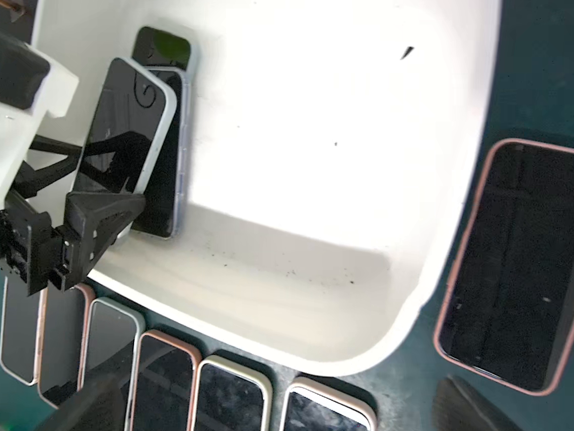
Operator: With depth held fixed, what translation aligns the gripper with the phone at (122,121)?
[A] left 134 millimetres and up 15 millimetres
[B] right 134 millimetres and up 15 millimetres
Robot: A
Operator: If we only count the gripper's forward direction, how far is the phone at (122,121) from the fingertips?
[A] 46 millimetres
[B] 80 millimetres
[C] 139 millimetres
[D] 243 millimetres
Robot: D
